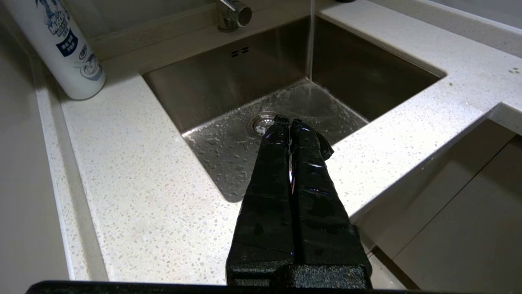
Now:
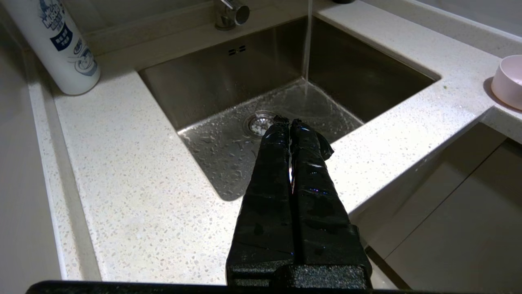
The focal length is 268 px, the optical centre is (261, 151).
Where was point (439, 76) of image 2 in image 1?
[445, 73]
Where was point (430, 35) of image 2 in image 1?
[435, 31]
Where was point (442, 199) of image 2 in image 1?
[450, 198]
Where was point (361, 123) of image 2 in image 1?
[366, 122]
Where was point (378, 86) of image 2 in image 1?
[383, 84]
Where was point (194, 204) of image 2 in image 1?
[199, 206]
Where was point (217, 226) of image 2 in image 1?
[222, 227]
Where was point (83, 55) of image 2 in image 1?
[88, 60]
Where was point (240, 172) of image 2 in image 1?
[245, 174]
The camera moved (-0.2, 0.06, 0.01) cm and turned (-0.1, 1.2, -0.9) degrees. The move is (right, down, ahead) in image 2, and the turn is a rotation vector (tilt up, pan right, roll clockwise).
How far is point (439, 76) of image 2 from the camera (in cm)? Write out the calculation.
Match in image 1: (445, 73)
Lens distortion: small
Without the rotation = (445, 73) rotated by (0.1, -1.2, 0.9) degrees = (438, 76)
Disparity in x = 438 − 439 = -1 px, too small to triangulate
Depth by eye ≈ 53.1 cm
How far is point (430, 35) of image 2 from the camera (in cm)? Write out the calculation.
Match in image 1: (435, 31)
Lens distortion: small
Without the rotation = (435, 31) rotated by (0.1, -1.2, 0.9) degrees = (429, 35)
Disparity in x = 429 − 430 = -1 px, too small to triangulate
Depth by eye ≈ 63.1 cm
